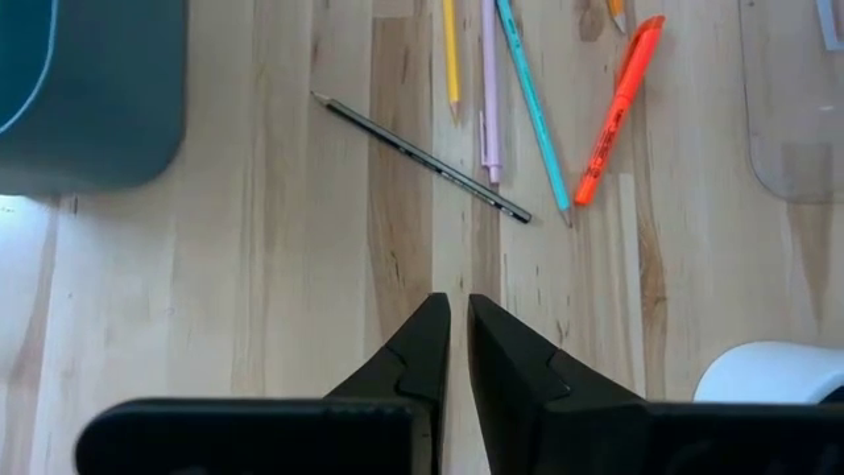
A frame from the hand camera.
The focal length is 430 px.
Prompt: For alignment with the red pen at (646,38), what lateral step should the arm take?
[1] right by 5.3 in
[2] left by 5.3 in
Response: [1]

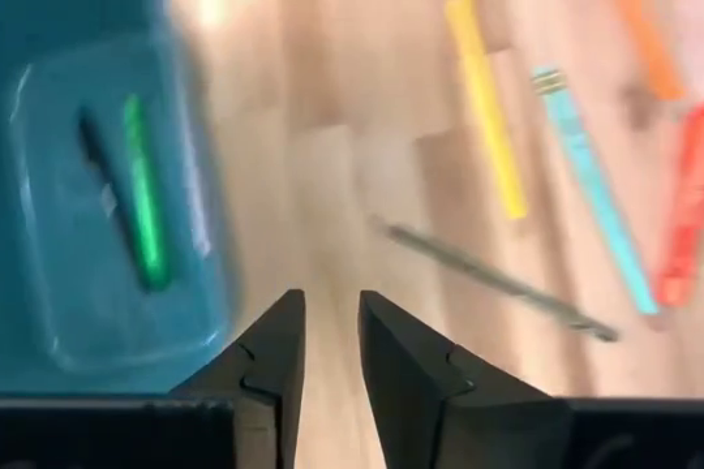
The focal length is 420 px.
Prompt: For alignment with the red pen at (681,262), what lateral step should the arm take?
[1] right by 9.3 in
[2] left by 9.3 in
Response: [1]

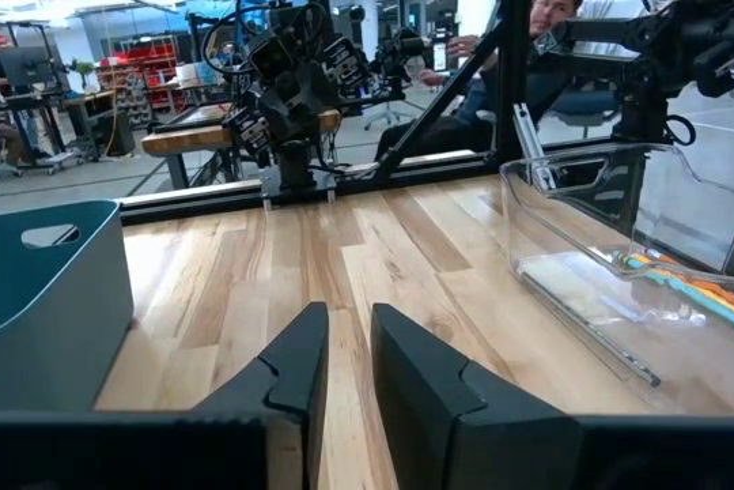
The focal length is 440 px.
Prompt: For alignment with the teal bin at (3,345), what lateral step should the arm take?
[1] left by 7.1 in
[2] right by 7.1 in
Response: [1]

